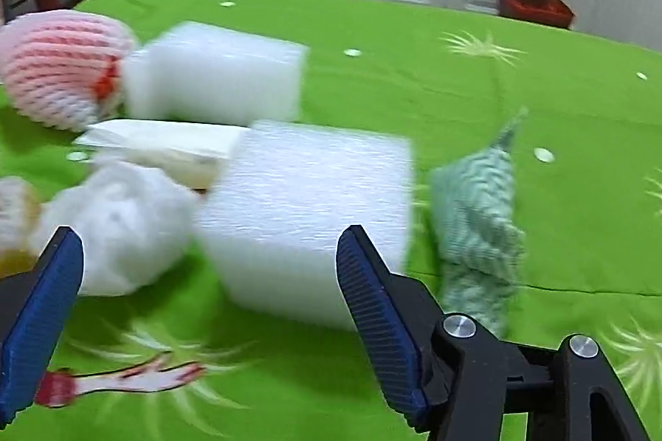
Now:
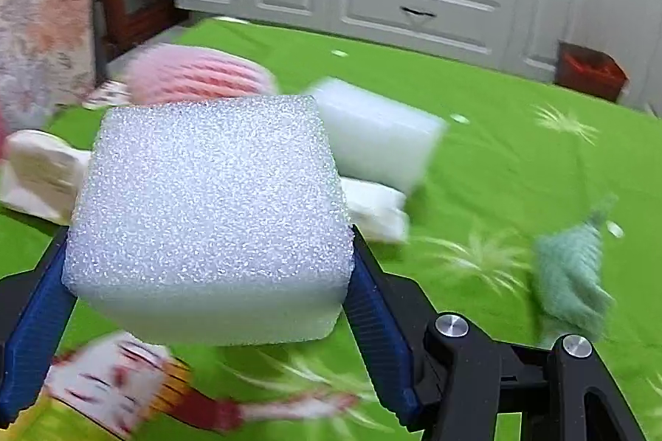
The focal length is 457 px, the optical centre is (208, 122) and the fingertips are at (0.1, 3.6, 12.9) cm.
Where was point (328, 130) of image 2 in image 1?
[174, 73]
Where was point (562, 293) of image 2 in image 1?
[462, 233]
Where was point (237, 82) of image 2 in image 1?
[86, 38]
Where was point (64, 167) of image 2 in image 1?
out of view
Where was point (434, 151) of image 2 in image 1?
[301, 83]
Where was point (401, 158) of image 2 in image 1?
[261, 95]
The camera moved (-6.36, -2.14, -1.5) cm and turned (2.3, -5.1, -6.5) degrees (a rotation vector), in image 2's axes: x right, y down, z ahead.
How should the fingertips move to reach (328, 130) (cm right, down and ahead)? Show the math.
Same point in image 1: (174, 73)
Lens distortion: small
With the camera's turn undone = (174, 73) rotated by (-2.3, 5.1, 6.5) degrees = (219, 90)
Shift in x = 219 − 328 = -109 px
Pixels from centre = 219 − 208 = 11 px
Depth = (focal length × move right − pixels from centre × move ahead) / shift = (457 × (-6.36) − 11 × (-1.5)) / (-109) = (-2906.52 − (-16.5)) / (-109) = -2890.02 / (-109) = 26.5 cm
Right of the camera = (x − centre x) × depth / focal length = (328 − 208) × 26.5 / 457 = 7.0 cm
Down from the camera = (y − centre y) × depth / focal length = (130 − 122) × 26.5 / 457 = 0.5 cm
Offset = (right, down, depth) − fingertips = (7.0, 0.5, 26.5) − (0.1, 3.6, 12.9) = (6.9, -3.1, 13.6) cm
Between the fingers? no
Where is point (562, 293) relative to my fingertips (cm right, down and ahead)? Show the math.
Same point in image 1: (462, 233)
Lens distortion: too large to triangulate
Depth by eye ≈ 15.4 cm
Right of the camera ≈ 16.5 cm
Down from the camera ≈ 8.0 cm
Offset = (right, down, depth) − fingertips = (16.5, 8.0, 15.4) − (0.1, 3.6, 12.9) = (16.4, 4.4, 2.5) cm
Between the fingers? no
